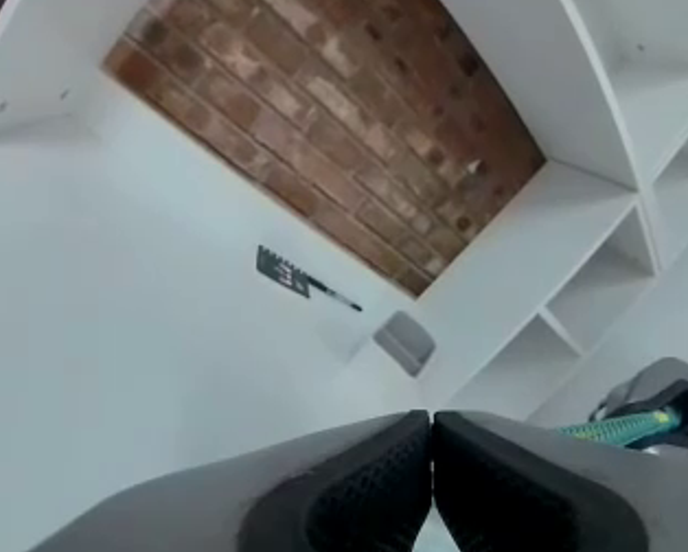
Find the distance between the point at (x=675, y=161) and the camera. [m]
0.538 meters
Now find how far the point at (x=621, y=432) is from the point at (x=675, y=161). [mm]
897 millimeters
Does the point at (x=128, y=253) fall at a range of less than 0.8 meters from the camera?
yes
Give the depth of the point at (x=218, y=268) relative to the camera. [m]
0.443 meters
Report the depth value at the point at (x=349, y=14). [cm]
47.0 centimeters
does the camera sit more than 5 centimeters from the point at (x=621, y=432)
yes
